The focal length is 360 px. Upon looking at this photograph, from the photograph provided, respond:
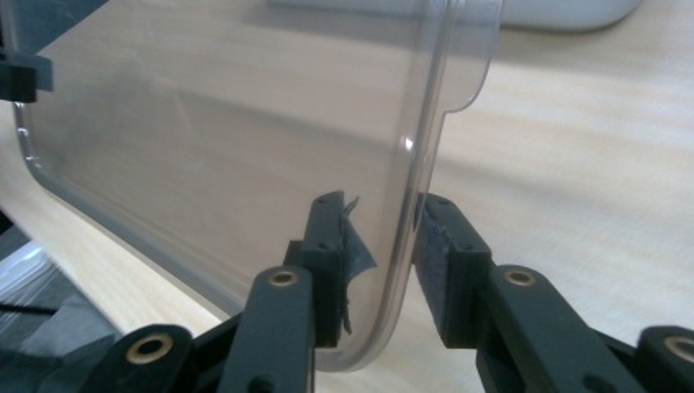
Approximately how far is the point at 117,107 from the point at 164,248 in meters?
0.161

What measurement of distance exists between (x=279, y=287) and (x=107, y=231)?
0.669ft

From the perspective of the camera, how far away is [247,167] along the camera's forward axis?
0.217 m

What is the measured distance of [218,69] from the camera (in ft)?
0.952

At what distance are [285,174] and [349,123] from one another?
4.9 centimetres

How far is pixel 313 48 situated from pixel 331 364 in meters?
0.225

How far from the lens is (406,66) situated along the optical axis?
22.3 centimetres

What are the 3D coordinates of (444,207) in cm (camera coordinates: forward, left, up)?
(9.4, -2.6, -0.3)

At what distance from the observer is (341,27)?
276 millimetres

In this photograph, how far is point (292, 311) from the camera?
0.061 metres

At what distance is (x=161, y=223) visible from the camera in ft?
0.691

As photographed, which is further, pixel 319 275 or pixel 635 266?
pixel 635 266

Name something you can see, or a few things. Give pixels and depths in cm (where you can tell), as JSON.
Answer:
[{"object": "lid", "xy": [228, 140], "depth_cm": 23.7}, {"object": "tray", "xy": [565, 13]}]

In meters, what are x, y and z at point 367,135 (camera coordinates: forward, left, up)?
(0.203, -0.012, 0.035)

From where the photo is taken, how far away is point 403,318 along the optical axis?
0.133 m

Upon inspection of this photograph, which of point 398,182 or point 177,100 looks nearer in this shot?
point 398,182

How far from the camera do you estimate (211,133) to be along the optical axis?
0.804ft

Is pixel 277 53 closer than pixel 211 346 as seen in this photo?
No
